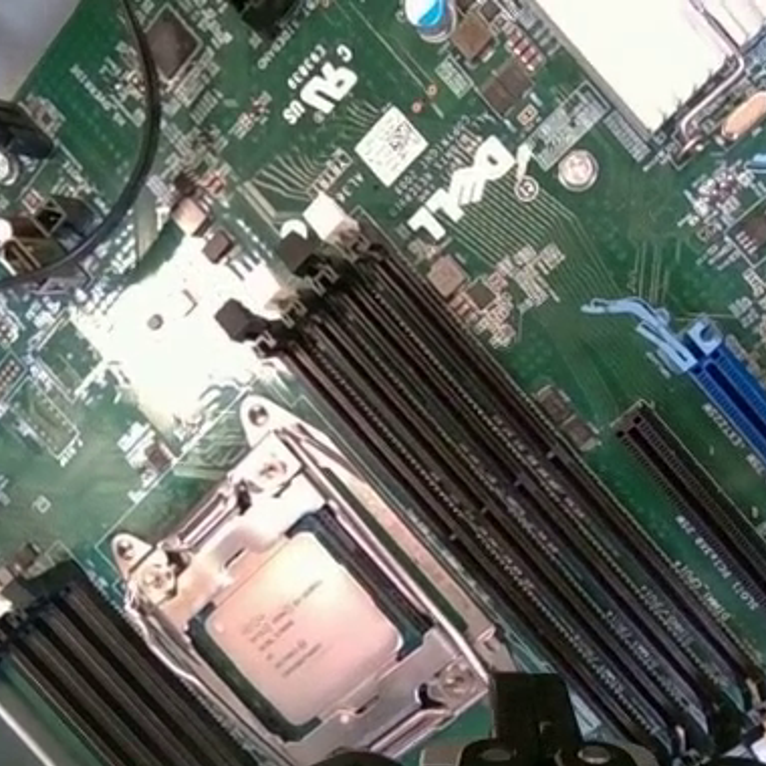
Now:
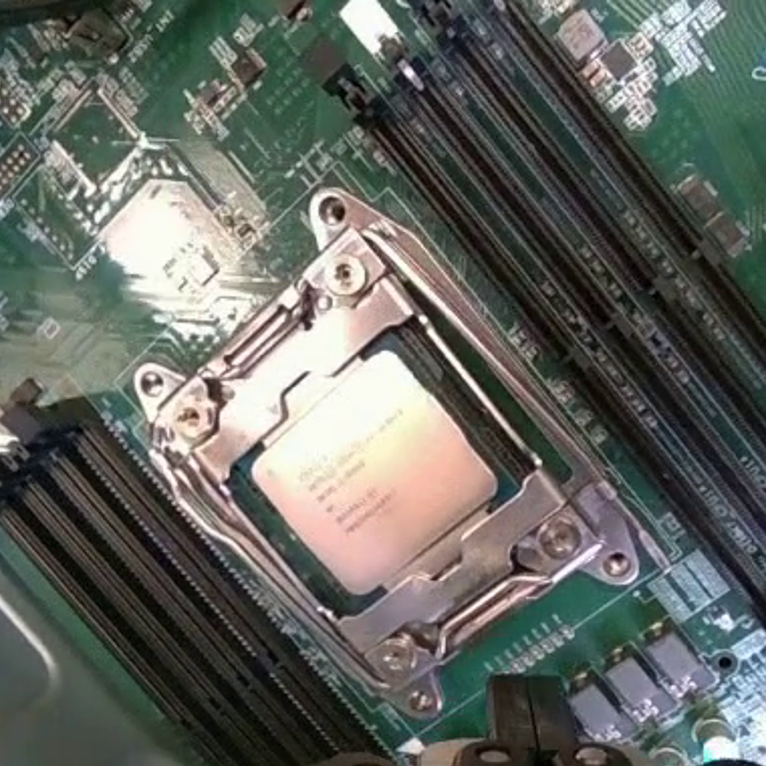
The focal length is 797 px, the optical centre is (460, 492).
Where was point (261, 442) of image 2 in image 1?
[211, 602]
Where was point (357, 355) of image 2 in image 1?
[284, 534]
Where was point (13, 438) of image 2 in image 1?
[12, 605]
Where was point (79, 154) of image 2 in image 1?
[58, 367]
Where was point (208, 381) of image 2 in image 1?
[167, 553]
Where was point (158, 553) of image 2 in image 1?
[138, 685]
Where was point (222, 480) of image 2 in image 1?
[183, 631]
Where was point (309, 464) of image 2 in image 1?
[250, 621]
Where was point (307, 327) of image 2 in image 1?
[241, 511]
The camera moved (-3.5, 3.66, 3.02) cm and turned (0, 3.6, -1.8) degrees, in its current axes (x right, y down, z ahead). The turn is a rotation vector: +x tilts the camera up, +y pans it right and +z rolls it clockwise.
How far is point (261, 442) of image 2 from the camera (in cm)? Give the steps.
Same point in image 1: (211, 602)
Lens distortion: small
With the camera's turn undone = (211, 602) rotated by (0, -3.6, 1.8) degrees = (151, 596)
Disparity in y = 596 - 442 = 154 px
Pixels from centre = 596 - 492 = 104 px
Depth = (focal length × move down - pixels from centre × move ahead) / disparity = (797 × 3.66 - 104 × 3.02) / 154 = (2917.02 - 314.08) / 154 = 2602.94 / 154 = 16.9 cm
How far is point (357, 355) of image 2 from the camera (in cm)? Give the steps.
Same point in image 1: (284, 534)
Lens distortion: small
With the camera's turn undone = (284, 534) rotated by (0, -3.6, 1.8) degrees = (229, 528)
Disparity in y = 528 - 355 = 173 px
Pixels from centre = 528 - 492 = 36 px
Depth = (focal length × move down - pixels from centre × move ahead) / disparity = (797 × 3.66 - 36 × 3.02) / 173 = (2917.02 - 108.72) / 173 = 2808.3 / 173 = 16.2 cm
